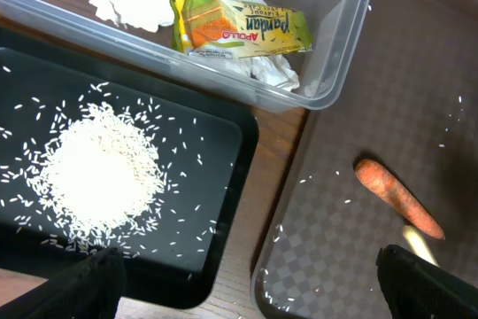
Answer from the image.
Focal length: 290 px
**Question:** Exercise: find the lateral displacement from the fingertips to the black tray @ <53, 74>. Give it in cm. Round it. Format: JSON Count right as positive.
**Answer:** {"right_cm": -19}

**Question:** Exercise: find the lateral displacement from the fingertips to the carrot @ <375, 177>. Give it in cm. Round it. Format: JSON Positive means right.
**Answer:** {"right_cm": 13}

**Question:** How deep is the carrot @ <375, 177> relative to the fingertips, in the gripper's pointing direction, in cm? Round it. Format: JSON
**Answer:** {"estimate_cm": 19}

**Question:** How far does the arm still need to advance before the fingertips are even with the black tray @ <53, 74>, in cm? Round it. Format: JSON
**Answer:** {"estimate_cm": 21}

